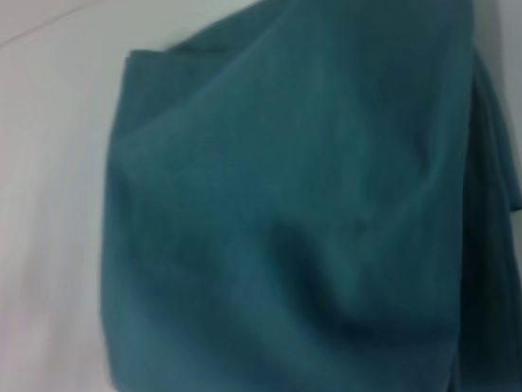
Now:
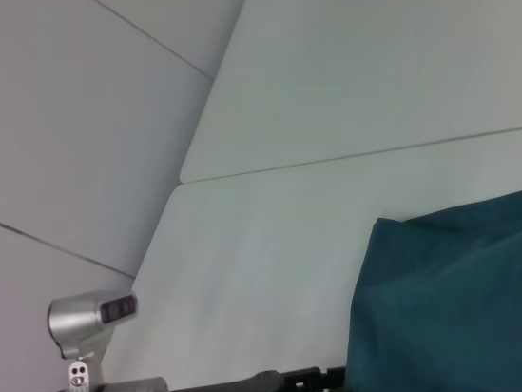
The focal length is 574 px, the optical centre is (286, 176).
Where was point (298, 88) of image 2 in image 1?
out of view
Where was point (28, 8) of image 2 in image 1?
out of view
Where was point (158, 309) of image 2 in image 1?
out of view
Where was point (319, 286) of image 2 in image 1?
[71, 152]
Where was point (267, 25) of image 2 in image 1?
out of view
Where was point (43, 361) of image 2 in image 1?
out of view
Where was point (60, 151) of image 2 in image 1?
out of view
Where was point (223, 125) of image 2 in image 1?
out of view
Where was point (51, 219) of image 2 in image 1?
out of view
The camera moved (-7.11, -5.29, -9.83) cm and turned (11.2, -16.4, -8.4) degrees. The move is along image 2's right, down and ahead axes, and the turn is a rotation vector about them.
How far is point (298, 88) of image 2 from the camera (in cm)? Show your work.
Same point in image 1: out of view, so can't triangulate
Depth ≈ 80.5 cm
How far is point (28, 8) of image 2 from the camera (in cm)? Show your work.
Same point in image 1: out of view, so can't triangulate
Depth ≈ 86.9 cm
